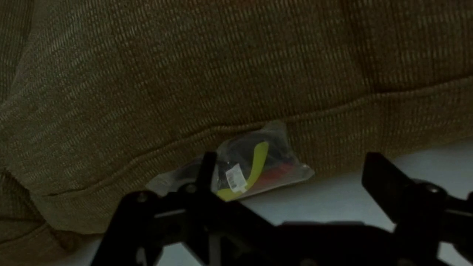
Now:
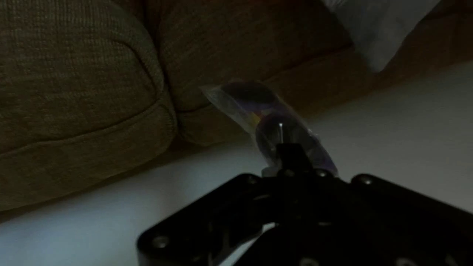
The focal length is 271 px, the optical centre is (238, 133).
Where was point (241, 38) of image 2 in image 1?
out of view
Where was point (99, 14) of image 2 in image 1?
out of view
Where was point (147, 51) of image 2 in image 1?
out of view
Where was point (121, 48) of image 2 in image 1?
out of view
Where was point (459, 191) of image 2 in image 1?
out of view
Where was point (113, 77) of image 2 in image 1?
out of view
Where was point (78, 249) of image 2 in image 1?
hidden
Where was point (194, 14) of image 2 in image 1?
out of view
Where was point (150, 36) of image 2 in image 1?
out of view
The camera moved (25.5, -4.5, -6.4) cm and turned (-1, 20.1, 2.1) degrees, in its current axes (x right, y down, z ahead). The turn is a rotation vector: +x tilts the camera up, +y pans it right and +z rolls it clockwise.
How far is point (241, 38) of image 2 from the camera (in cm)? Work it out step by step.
In image 1: out of view, so can't triangulate
Depth ≈ 33.9 cm
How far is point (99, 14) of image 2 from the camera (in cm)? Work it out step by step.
In image 1: out of view, so can't triangulate
Depth ≈ 31.1 cm
